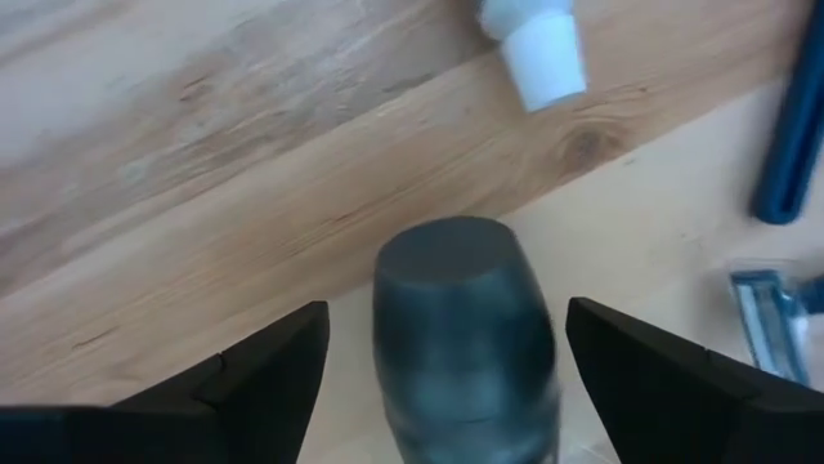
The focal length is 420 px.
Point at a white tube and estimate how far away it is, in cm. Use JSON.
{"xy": [531, 25], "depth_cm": 9.1}
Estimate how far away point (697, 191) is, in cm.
12.6
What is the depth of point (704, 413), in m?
0.06
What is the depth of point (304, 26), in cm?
10.7
